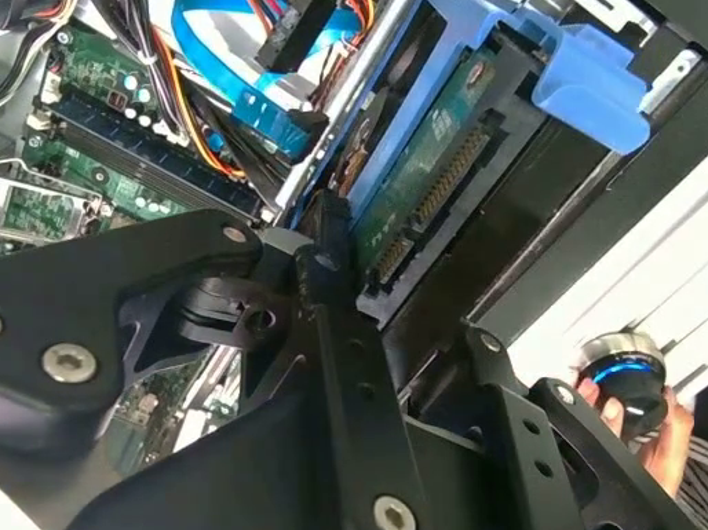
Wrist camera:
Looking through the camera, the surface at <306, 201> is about 0.196 meters away.
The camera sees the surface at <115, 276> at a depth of 0.082 meters.
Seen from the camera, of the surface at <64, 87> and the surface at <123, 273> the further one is the surface at <64, 87>.
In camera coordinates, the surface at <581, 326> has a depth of 0.425 meters.
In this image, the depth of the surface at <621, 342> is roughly 0.418 meters.
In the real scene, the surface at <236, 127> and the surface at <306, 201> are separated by 0.112 meters, point to point.
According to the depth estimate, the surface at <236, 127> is 0.286 meters from the camera.
